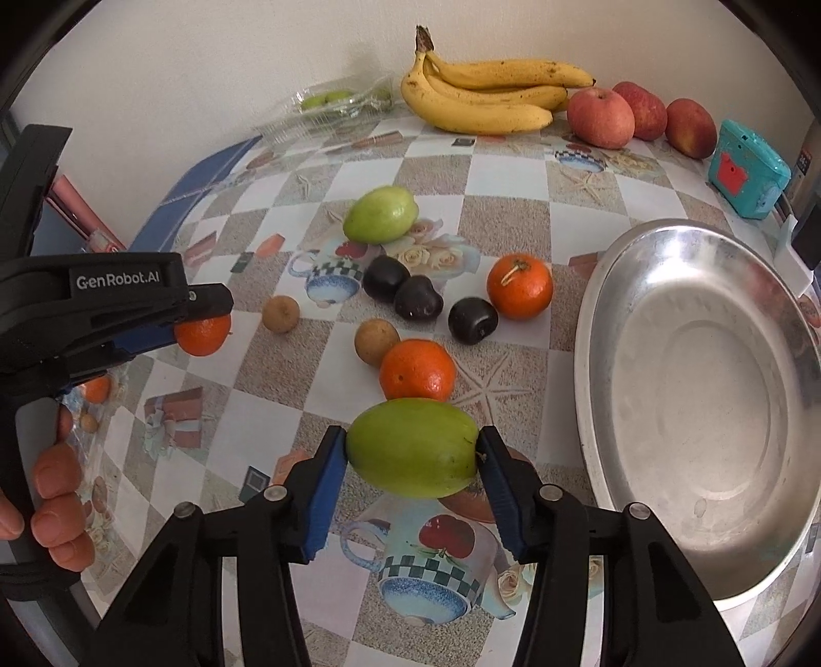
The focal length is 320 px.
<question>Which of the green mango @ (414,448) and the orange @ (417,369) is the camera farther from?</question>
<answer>the orange</answer>
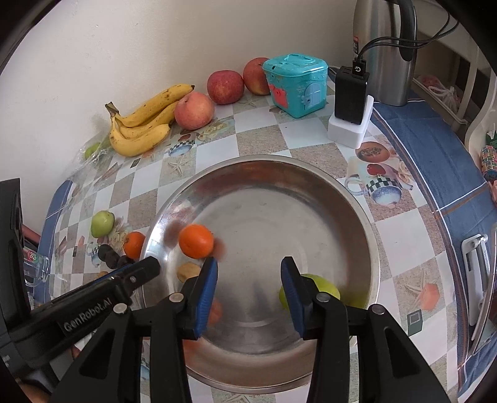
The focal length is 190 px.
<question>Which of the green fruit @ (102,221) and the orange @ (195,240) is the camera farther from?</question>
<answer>the green fruit</answer>
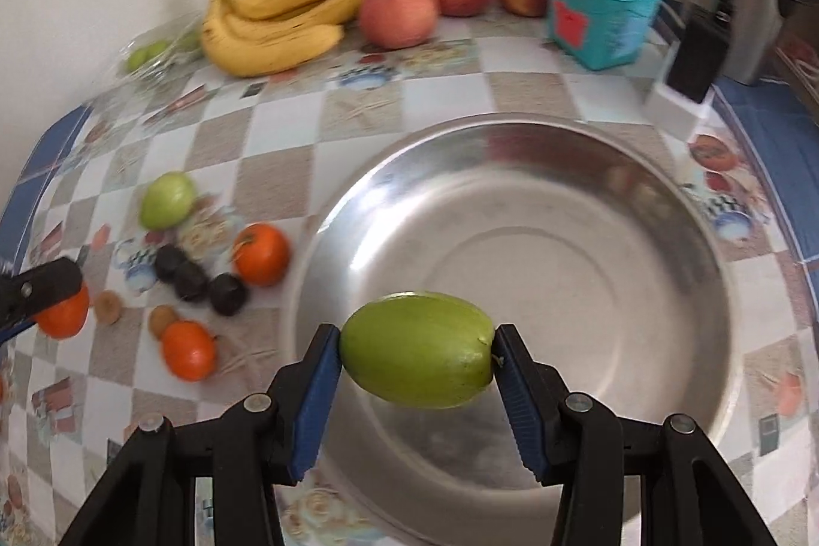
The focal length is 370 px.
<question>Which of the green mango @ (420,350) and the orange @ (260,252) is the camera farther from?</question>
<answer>the orange</answer>
